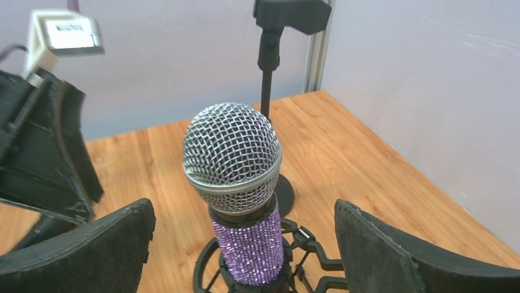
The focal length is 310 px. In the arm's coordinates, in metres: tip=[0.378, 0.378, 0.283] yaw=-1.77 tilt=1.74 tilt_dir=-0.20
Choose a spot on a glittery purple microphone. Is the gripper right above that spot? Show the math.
Glittery purple microphone: at (232, 150)
Spot straight below the gripper: (243, 207)
Offset right in the image: about -0.006 m
Offset up in the image: about 0.008 m
Image right, in the arm's axes = (cos(yaw), sin(yaw)) = (cos(-1.77), sin(-1.77)) = (-0.198, -0.980)
Image up, in the arm's axes = (-sin(yaw), cos(yaw)) = (0.980, -0.198)
Move = offset right * image right + offset up * image up = -0.006 * (-0.198, -0.980) + 0.008 * (0.980, -0.198) = (0.009, 0.004) m
Target = tip + move = (0.378, 0.378) + (0.009, 0.004) = (0.387, 0.382) m
Distance to move = sqrt(0.009^2 + 0.004^2) = 0.010 m
Lined up (within 0.02 m)? 0.010 < 0.02, so yes
